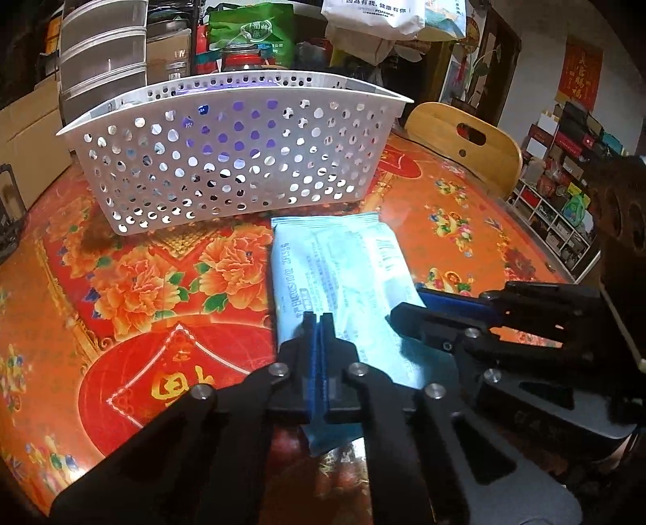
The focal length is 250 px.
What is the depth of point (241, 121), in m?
0.146
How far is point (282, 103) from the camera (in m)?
0.146
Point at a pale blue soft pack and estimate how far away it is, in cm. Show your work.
Position in the image: (343, 283)
Opposite edges: (275, 305), (420, 299)
Apparent size = √((420 − 275)² + (305 − 299)²) = 145 px
Physical size ≈ 8.8 cm
Depth = focal length × physical size ÷ apparent size = 250 × 8.8 ÷ 145 = 15.2 cm
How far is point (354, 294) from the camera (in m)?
0.142
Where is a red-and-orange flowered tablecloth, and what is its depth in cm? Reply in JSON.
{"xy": [121, 291], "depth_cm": 15.4}
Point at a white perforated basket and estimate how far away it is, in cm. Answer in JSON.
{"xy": [226, 162], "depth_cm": 16.7}
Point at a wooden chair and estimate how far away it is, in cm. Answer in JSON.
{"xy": [464, 141], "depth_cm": 61.9}
